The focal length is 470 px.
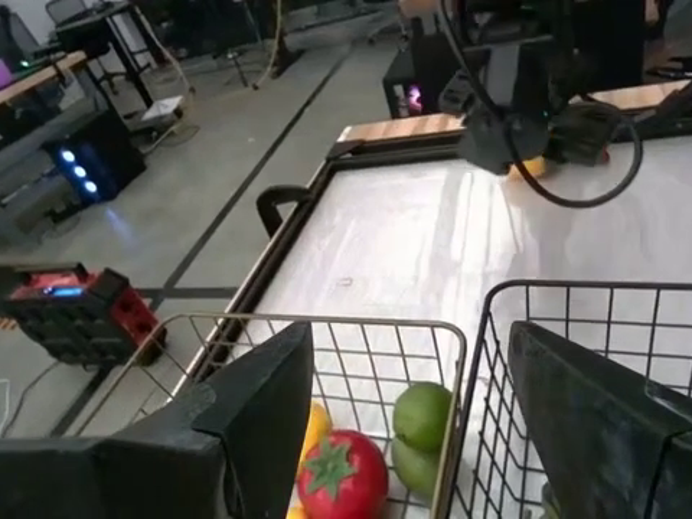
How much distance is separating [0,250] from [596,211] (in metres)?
3.82

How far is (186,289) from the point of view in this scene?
228.7 cm

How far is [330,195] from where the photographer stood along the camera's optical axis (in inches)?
30.96

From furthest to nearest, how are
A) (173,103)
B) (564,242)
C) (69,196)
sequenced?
(173,103) > (69,196) > (564,242)

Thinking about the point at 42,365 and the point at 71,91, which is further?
the point at 71,91

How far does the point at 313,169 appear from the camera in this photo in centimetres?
287.8

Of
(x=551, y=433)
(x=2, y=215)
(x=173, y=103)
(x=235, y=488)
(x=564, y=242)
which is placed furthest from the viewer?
(x=173, y=103)

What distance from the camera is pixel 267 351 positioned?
0.09m

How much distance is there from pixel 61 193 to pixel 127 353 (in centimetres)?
213.1

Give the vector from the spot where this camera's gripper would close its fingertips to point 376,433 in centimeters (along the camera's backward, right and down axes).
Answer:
(-31.6, 1.4, 13.9)

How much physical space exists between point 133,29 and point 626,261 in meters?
5.75

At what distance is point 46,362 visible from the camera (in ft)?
7.08

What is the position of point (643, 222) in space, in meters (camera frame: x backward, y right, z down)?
(-0.526, 0.348, -0.043)

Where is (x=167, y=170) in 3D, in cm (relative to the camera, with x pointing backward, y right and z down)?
(-353.7, -131.9, -65.9)

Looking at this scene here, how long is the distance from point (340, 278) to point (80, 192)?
136.06 inches

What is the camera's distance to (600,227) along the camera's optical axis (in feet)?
1.78

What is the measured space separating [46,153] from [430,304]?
12.000 feet

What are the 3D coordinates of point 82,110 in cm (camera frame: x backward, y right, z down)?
(-349.0, -191.7, -109.0)

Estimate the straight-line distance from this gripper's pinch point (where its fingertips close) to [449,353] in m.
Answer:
0.38

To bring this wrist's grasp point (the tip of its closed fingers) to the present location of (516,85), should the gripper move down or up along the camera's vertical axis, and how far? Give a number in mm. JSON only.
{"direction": "up", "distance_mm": 147}

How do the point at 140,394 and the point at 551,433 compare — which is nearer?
the point at 551,433

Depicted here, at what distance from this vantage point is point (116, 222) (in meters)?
3.10

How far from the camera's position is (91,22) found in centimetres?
366.2

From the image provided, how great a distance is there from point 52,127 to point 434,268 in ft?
11.92

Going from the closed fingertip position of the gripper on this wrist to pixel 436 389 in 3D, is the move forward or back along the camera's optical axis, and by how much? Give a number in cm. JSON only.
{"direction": "forward", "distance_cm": 24.6}

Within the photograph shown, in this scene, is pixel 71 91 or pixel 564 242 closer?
pixel 564 242

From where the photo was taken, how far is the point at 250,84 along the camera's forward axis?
4639 mm
